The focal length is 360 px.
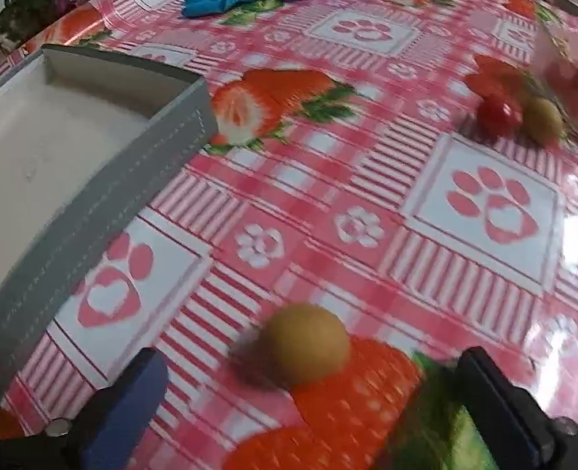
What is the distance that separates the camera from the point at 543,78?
0.171 m

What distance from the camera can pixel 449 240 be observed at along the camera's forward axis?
13.4 cm

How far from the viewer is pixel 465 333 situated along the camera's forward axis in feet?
0.371

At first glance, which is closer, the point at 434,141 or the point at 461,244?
the point at 461,244

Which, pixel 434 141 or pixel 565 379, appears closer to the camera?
pixel 565 379

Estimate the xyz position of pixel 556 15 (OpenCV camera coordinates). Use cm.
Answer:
(33.6, -29.1, 29.2)

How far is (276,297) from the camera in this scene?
12.7 cm

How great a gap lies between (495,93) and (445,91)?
40 millimetres

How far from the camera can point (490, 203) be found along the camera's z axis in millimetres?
143

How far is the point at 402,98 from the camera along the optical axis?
0.612 feet

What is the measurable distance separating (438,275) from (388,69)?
145mm

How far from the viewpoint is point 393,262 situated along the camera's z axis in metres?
0.131

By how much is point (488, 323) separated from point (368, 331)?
0.153ft

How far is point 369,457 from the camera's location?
94 millimetres

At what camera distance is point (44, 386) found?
11.1cm

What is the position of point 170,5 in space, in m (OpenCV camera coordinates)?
(-0.127, -0.242, 0.302)

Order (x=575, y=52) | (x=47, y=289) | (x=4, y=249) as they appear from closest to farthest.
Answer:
(x=47, y=289), (x=4, y=249), (x=575, y=52)

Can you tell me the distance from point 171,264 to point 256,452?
7.9cm

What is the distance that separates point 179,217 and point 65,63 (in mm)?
189

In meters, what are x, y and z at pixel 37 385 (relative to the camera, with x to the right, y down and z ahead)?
(-0.107, 0.061, 0.111)

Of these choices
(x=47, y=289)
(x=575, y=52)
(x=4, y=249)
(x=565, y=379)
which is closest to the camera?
(x=565, y=379)

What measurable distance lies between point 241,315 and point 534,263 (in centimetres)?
12.3

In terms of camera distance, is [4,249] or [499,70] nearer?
[4,249]
